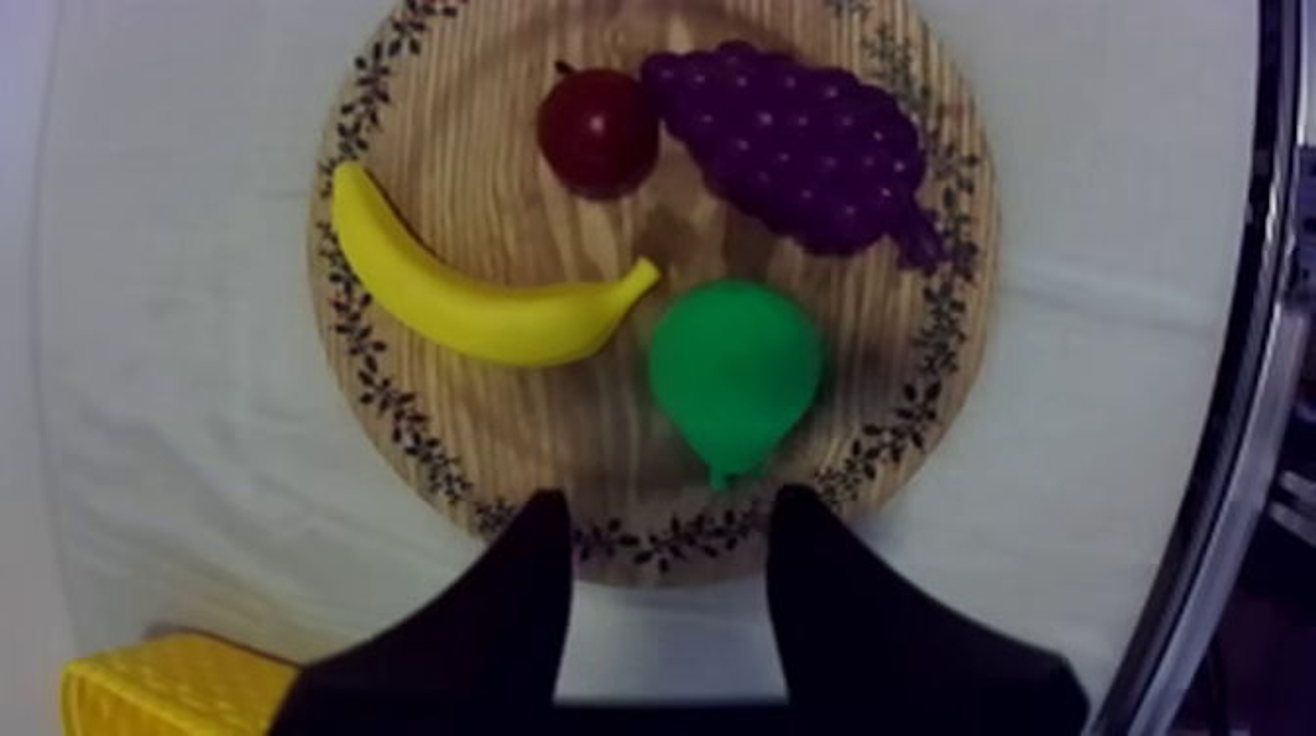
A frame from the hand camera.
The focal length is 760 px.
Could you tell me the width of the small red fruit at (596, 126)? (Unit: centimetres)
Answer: 5.0 centimetres or so.
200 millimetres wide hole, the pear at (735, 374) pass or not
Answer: Yes
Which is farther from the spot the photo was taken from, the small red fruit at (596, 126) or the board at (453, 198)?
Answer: The board is more distant.
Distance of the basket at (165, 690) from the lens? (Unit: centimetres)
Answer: The basket at (165, 690) sits about 33.9 centimetres away.
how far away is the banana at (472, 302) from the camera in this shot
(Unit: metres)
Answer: The banana at (472, 302) sits about 0.322 metres away.
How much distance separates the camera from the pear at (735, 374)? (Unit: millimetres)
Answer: It's 295 millimetres away.
